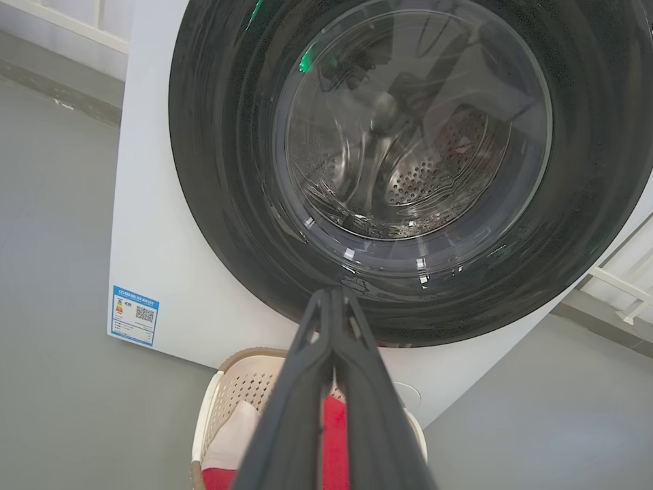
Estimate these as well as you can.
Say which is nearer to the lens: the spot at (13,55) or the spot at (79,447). The nearer one is the spot at (79,447).
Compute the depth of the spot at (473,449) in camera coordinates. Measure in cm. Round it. Looks like 63 cm.
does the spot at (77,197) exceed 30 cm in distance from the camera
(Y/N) Y
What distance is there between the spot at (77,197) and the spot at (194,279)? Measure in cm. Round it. It comes to 47 cm.
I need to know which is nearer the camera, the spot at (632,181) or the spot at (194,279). Pretty sure it's the spot at (632,181).
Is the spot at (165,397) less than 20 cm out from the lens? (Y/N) N
